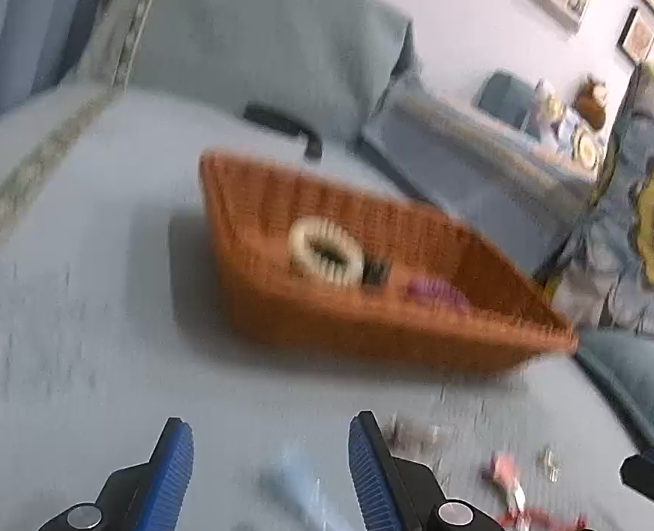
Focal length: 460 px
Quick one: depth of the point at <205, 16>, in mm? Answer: 992
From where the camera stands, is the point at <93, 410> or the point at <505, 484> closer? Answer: point at <93, 410>
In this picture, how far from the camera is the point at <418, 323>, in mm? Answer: 245
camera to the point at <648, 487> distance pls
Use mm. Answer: 186
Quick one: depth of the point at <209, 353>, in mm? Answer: 242
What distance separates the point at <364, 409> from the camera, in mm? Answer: 254
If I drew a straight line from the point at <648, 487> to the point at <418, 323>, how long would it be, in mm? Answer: 166
